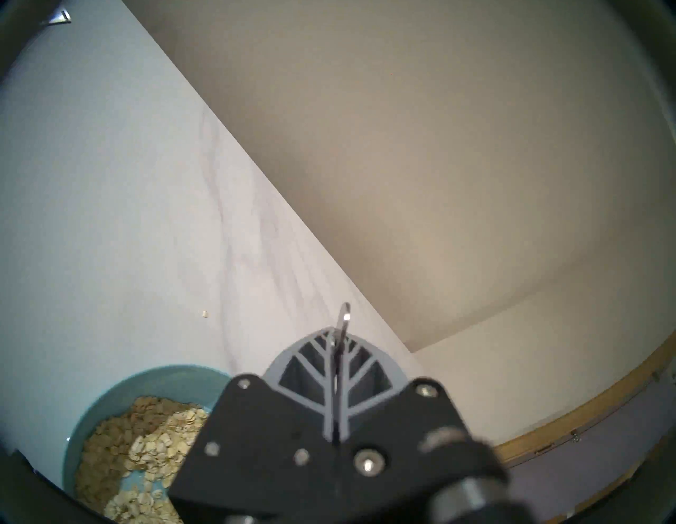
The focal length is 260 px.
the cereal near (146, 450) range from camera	15.4 cm.
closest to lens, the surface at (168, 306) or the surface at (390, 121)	The surface at (168, 306).
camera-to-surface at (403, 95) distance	71.7 cm.
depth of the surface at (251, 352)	32.9 cm.
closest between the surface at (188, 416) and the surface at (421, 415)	The surface at (421, 415).
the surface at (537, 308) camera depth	116.4 cm.
